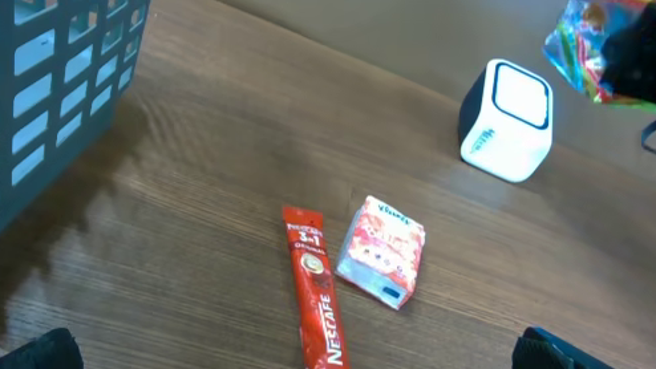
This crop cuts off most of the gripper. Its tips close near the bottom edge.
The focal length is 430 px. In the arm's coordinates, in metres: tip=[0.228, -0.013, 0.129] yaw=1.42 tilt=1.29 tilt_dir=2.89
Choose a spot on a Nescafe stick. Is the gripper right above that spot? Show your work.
Nescafe stick: pixel (318, 317)
Spot straight below the gripper: below the image
Error right in the image ≈ 0.058 m
Error up in the image ≈ 0.096 m
Image right, in the arm's axes = (cos(yaw), sin(yaw)) = (cos(1.42), sin(1.42)) = (0.150, 0.989)
Image up, in the arm's axes = (-sin(yaw), cos(yaw)) = (-0.989, 0.150)
Move = error right × image right + error up × image up = 0.058 × (0.150, 0.989) + 0.096 × (-0.989, 0.150) = (-0.086, 0.072) m
Goal = tip + move = (0.228, -0.013) + (-0.086, 0.072) = (0.142, 0.059) m
Length of the move = √((-0.086)² + 0.072²) = 0.112 m
Lined up (within 0.02 m)? 0.112 ≥ 0.02, so no
